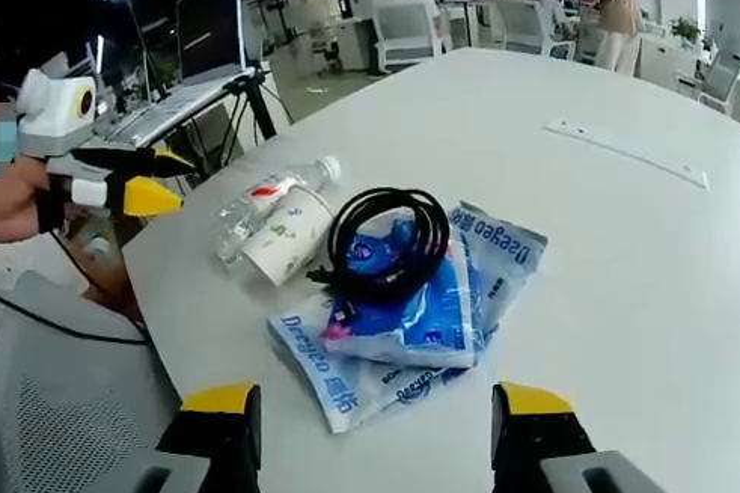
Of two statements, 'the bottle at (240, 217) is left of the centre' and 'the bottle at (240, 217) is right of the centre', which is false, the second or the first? the second
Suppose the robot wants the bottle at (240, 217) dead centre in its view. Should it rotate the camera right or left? left
